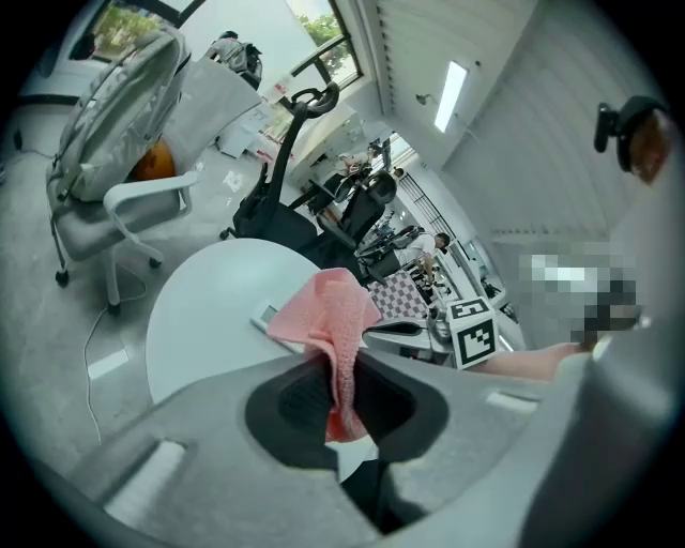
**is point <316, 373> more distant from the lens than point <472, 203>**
no

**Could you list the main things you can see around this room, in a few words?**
Office chairs, round table, cloth, checkered surface, black-and-white marker cube, people, windows, ceiling light

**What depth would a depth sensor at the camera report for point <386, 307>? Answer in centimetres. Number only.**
198.5

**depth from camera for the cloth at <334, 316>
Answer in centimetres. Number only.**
9.6

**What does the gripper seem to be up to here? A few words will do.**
Holding a pink cloth over a table, perhaps to wipe it

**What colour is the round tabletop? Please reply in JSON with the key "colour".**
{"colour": "white"}

